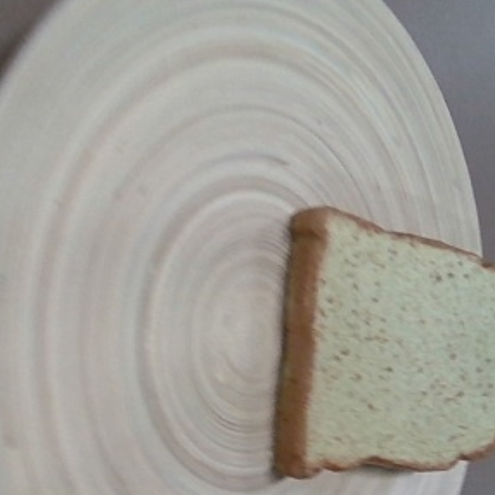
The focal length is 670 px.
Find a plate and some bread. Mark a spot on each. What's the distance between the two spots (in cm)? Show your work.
Plate: pixel (220, 85), depth: about 25.1 cm
Bread: pixel (402, 324), depth: about 30.7 cm
Difference in the image plane: about 12.3 cm
Depth difference = 30.7 - 25.1 = 5.6 cm
Total distance = sqrt(difference in the image plane^2 + depth difference^2) = sqrt(12.3^2 + 5.6^2) = 13.5 cm
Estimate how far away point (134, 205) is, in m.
0.23
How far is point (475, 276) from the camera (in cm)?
32.9
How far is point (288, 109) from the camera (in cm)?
27.9
